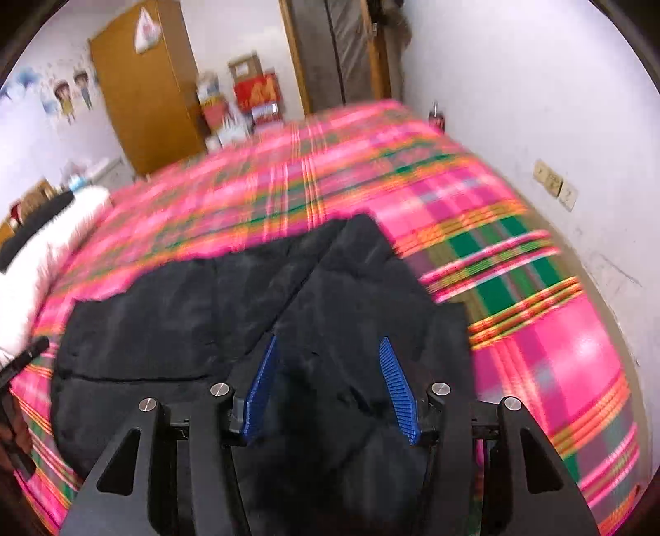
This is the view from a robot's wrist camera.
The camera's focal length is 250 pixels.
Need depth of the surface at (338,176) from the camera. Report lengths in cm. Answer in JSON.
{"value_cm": 44.3}
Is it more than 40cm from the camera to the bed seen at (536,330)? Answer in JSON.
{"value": false}
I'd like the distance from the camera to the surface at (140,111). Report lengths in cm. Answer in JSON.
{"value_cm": 133.1}
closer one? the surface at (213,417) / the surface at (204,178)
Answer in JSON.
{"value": "surface at (213,417)"}
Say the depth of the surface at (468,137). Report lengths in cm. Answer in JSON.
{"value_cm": 109.7}
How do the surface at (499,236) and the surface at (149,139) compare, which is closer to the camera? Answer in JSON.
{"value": "surface at (499,236)"}
